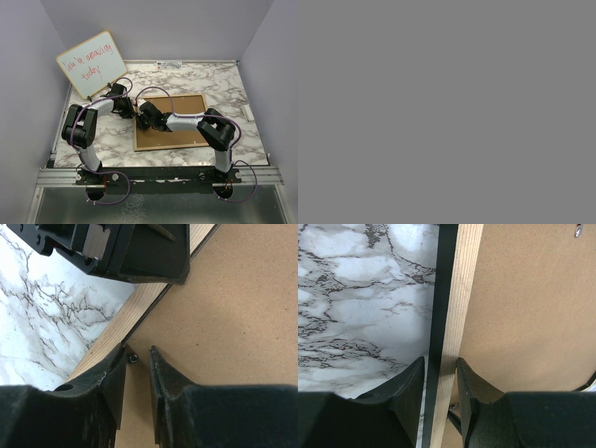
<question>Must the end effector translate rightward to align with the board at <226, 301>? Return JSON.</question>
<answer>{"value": true}</answer>
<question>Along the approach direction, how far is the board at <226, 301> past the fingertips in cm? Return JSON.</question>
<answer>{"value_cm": 2.1}</answer>
